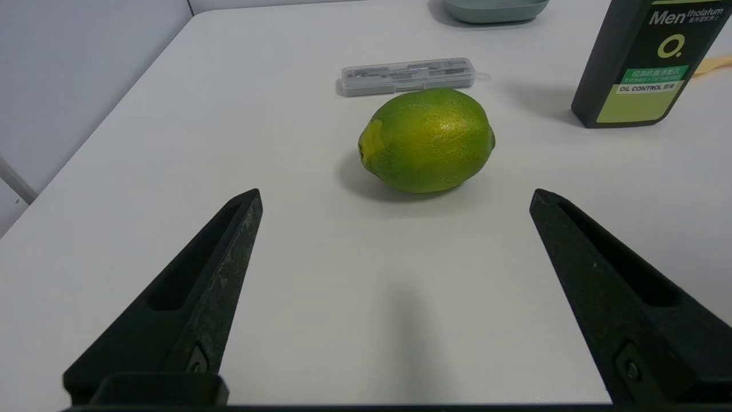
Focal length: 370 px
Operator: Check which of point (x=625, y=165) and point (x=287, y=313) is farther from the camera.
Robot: point (x=625, y=165)
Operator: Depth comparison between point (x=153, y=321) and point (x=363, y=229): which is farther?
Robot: point (x=363, y=229)
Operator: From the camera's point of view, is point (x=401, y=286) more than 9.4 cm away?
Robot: yes
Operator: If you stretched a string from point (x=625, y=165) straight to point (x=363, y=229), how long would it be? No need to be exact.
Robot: 20 cm
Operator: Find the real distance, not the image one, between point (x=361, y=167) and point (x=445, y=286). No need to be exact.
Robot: 11 cm
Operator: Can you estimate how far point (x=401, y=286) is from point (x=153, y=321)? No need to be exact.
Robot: 15 cm
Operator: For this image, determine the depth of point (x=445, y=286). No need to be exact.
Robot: 20 cm
